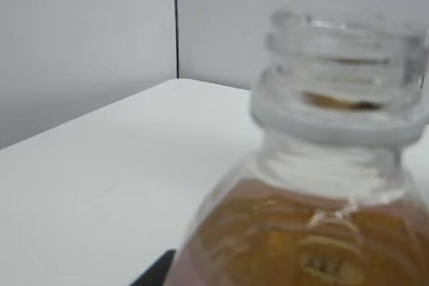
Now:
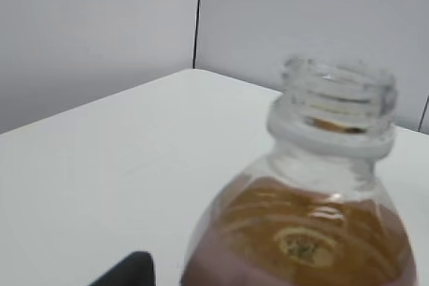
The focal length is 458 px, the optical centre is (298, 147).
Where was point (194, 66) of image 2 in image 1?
[177, 77]
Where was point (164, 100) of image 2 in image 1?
[143, 113]
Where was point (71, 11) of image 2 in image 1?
[37, 29]
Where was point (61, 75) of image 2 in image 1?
[32, 96]
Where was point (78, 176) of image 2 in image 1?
[47, 198]
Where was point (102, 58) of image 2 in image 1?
[76, 75]
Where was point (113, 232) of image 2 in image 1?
[81, 255]
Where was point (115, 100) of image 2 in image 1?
[91, 117]
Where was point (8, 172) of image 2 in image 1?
out of view
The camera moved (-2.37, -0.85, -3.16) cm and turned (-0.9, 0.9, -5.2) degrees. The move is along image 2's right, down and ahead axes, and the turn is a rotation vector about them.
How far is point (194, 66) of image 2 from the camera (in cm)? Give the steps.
Match in image 1: (177, 77)
Lens distortion: small
With the camera's turn undone = (177, 77) rotated by (0.9, -0.9, 5.2) degrees = (176, 58)
Disparity in x = 176 − 194 = -18 px
Pixels from centre = 176 − 298 = -122 px
Depth = (focal length × move right − pixels from centre × move ahead) / disparity = (458 × (-2.37) − (-122) × (-3.16)) / (-18) = (-1085.46 − 385.52) / (-18) = -1470.98 / (-18) = 81.7 cm
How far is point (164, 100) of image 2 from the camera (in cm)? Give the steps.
Match in image 1: (143, 113)
Lens distortion: small
With the camera's turn undone = (143, 113) rotated by (0.9, -0.9, 5.2) degrees = (139, 91)
Disparity in x = 139 − 164 = -25 px
Pixels from centre = 139 − 298 = -159 px
Depth = (focal length × move right − pixels from centre × move ahead) / disparity = (458 × (-2.37) − (-159) × (-3.16)) / (-25) = (-1085.46 − 502.44) / (-25) = -1587.9 / (-25) = 63.5 cm
